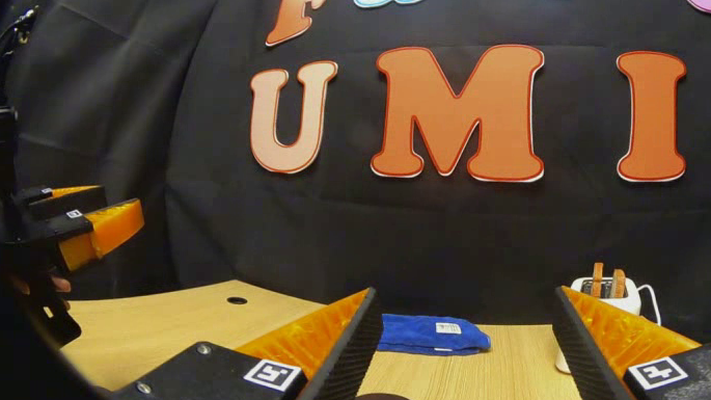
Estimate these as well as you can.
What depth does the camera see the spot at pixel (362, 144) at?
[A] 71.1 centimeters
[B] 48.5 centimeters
A
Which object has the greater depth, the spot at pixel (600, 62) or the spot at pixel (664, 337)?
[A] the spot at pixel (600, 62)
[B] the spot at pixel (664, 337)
A
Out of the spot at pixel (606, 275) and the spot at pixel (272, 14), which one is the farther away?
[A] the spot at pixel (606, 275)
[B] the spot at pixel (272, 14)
B
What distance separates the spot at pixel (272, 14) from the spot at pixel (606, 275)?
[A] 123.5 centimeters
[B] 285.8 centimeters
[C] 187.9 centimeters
A
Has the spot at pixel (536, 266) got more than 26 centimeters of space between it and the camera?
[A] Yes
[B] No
A
